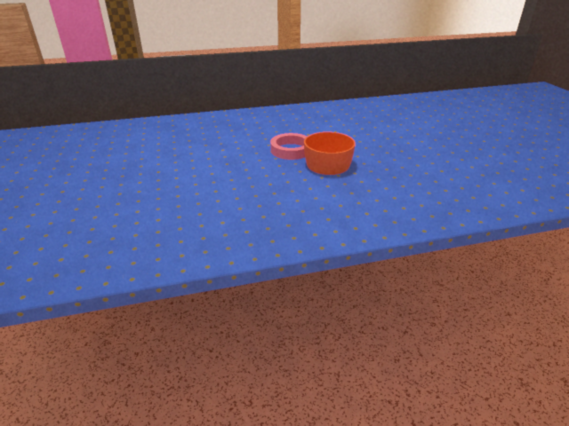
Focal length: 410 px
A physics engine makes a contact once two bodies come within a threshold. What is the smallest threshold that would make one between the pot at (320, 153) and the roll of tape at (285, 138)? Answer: 0.9 centimetres
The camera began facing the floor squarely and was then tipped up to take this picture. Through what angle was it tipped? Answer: 56°
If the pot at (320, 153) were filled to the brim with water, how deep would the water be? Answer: 5.5 centimetres
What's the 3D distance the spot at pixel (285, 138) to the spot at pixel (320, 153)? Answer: 18.6 centimetres
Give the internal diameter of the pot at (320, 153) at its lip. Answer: 11.0 centimetres
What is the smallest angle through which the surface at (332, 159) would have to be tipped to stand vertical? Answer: 4°
